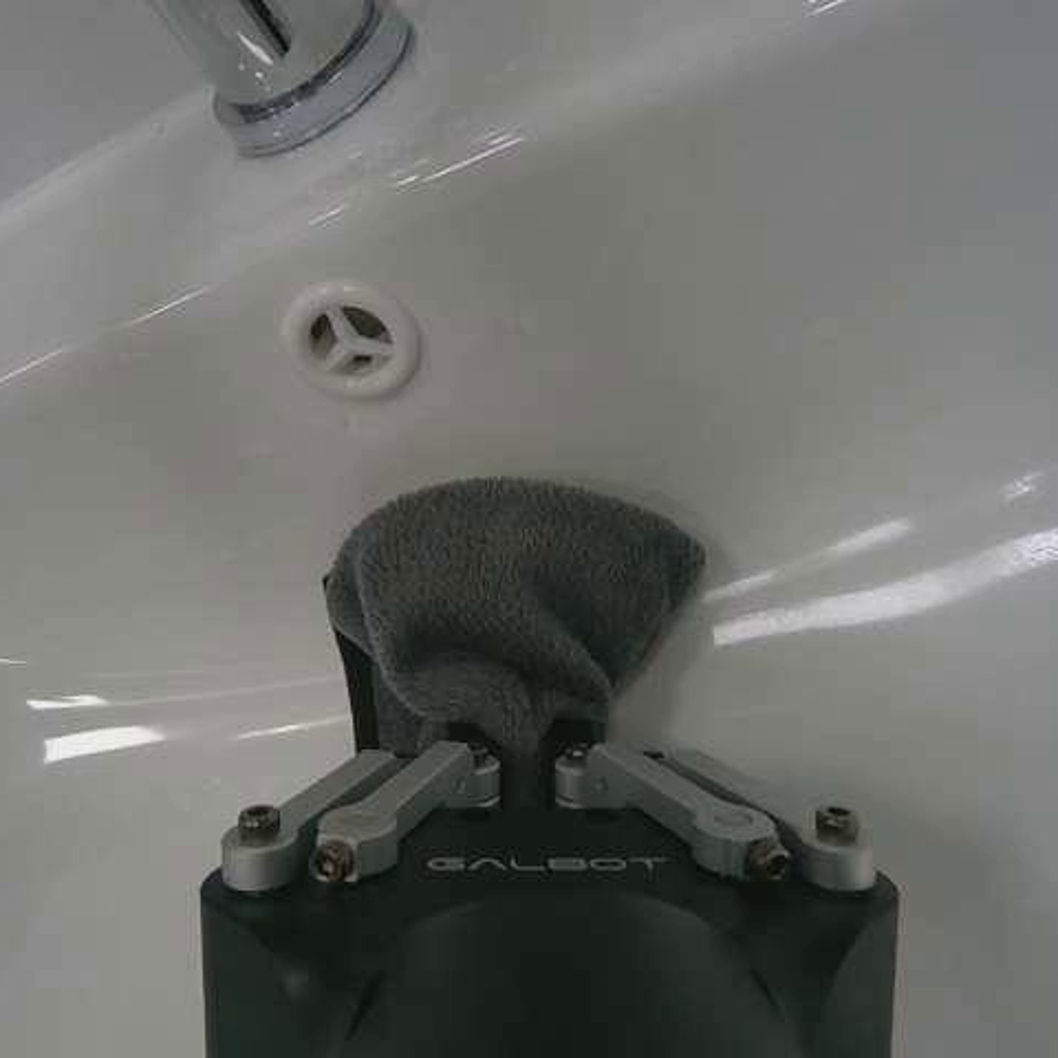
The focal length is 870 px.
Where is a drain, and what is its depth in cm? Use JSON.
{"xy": [349, 336], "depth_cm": 18.2}
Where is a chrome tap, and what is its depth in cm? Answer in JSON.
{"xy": [292, 67], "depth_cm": 18.4}
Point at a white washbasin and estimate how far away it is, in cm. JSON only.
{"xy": [816, 281], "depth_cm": 16.0}
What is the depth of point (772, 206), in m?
0.152
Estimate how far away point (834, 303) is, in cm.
16.3
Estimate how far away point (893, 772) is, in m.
0.191
